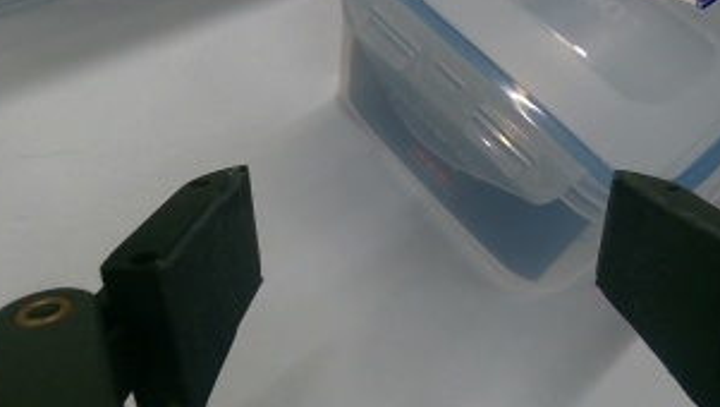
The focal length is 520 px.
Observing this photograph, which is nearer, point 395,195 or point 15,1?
point 395,195

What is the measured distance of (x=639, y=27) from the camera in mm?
141

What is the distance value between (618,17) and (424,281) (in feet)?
0.318

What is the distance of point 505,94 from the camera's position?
125 millimetres

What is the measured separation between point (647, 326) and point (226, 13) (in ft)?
0.659

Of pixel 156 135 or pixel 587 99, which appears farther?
pixel 156 135

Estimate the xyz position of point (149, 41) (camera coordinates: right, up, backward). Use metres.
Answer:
(-0.082, 0.063, -0.211)

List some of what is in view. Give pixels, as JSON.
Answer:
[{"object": "side latch", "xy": [462, 132]}]

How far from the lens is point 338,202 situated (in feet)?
0.595

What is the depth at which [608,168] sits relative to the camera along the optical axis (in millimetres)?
115

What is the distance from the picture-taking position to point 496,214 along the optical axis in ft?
0.550

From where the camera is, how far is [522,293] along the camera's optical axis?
17.1 centimetres

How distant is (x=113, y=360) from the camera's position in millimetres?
70

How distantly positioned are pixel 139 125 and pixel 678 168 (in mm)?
170

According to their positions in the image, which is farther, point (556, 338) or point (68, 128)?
point (68, 128)

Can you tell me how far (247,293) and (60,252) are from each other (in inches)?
3.52

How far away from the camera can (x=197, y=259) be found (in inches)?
3.23

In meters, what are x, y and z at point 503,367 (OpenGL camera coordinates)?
(0.044, -0.051, -0.156)
